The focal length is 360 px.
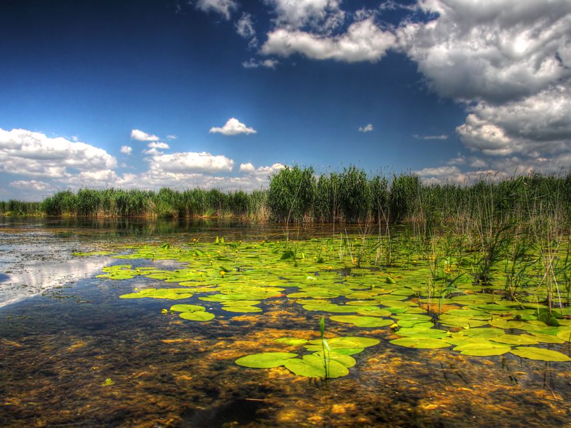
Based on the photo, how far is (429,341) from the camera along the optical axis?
1.88 m

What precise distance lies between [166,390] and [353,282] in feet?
7.72

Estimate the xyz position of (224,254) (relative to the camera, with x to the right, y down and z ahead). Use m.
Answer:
(-0.91, 0.61, 5.42)

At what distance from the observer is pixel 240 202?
20522 millimetres

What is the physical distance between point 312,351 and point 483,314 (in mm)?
1361

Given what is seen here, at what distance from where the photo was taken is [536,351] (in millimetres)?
1717

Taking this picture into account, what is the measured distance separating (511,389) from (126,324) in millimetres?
1964

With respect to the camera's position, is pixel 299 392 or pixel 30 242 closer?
pixel 299 392

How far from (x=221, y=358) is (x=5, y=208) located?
3320cm

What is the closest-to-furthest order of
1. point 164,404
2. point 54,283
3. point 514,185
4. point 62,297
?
point 164,404
point 62,297
point 54,283
point 514,185

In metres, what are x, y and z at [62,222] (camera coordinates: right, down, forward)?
(-10.11, 0.37, 16.53)

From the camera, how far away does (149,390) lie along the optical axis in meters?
1.38

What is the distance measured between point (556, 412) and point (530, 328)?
1.04 m

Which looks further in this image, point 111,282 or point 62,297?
point 111,282

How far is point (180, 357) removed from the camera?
169 cm

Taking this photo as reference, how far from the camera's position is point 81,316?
7.62 ft

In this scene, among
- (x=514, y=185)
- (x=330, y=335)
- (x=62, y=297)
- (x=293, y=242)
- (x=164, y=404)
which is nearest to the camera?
(x=164, y=404)

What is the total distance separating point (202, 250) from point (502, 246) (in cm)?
429

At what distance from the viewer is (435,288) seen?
303 cm

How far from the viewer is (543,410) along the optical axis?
1233 mm

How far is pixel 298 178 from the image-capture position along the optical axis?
52.0 ft

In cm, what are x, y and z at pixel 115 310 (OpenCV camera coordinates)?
(-116, 65, 247)

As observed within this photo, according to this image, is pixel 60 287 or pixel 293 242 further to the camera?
pixel 293 242
